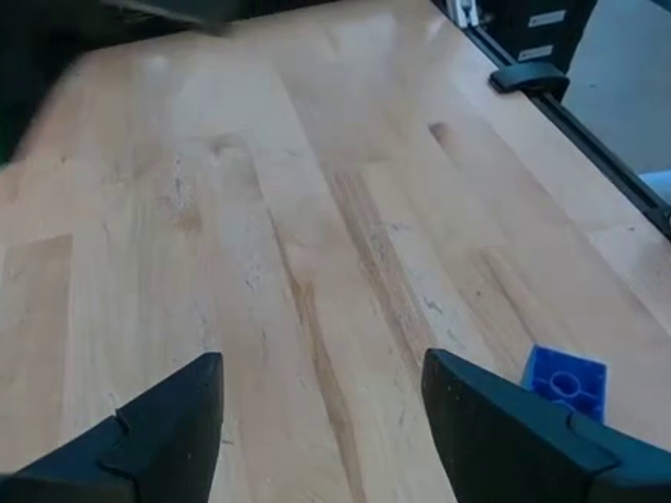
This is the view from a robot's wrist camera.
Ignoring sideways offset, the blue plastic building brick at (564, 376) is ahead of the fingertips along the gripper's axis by 4.1 inches.
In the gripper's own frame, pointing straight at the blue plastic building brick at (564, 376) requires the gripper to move down.
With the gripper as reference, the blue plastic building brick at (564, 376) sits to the right.
